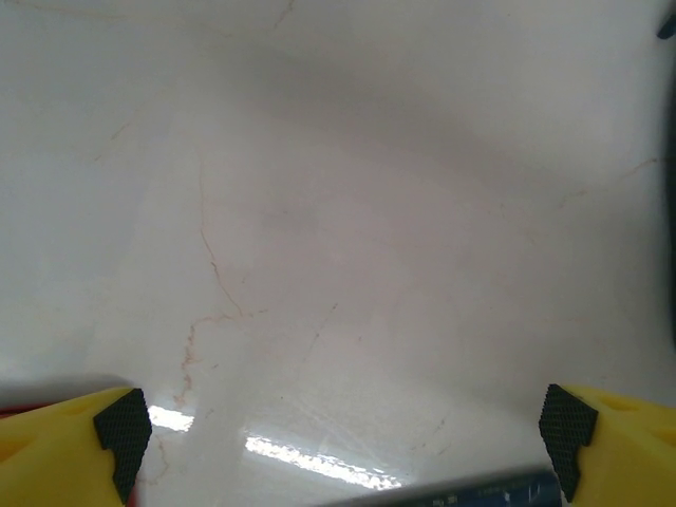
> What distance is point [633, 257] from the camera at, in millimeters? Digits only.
238
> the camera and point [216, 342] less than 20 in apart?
yes
